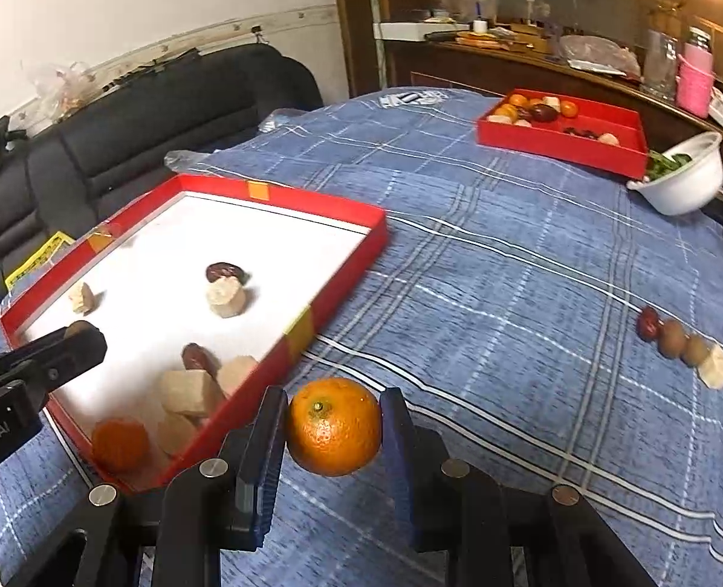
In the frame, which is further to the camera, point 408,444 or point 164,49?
point 164,49

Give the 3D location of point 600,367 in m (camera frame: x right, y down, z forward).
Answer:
(0.154, 0.045, 0.199)

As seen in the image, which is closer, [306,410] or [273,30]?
[306,410]

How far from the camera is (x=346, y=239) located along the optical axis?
30.0cm

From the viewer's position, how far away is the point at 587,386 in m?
0.19

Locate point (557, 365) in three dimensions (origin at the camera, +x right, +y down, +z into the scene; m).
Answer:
(0.122, 0.043, 0.204)

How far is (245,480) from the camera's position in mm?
71

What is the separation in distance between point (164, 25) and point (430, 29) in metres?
0.96

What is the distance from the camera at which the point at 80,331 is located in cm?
14.3

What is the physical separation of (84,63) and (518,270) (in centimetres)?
148.1

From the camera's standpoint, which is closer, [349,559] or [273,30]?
[349,559]

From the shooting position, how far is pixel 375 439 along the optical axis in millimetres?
110

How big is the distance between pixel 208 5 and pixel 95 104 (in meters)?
0.59

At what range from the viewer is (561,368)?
20.2cm

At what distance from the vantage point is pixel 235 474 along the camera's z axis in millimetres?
74

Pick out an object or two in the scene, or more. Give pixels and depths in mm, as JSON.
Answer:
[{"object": "tray", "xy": [337, 273], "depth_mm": 236}]

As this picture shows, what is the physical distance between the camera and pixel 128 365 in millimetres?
216

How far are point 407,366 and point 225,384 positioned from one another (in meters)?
0.10
